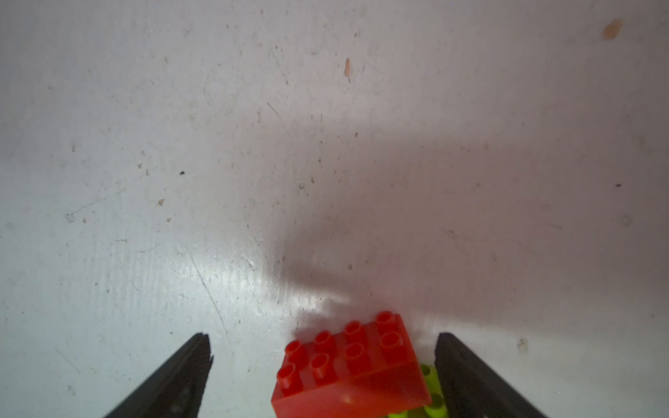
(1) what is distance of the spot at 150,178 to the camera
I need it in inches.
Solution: The spot at 150,178 sits about 5 in away.
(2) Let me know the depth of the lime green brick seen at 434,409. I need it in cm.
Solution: Its depth is about 11 cm.
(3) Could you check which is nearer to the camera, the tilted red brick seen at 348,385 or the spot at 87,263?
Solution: The tilted red brick seen at 348,385, I think.
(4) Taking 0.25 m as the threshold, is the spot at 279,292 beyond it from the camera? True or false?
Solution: false
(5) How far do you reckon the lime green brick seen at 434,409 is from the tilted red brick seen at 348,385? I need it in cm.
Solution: About 4 cm.
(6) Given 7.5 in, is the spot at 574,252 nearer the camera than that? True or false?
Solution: true
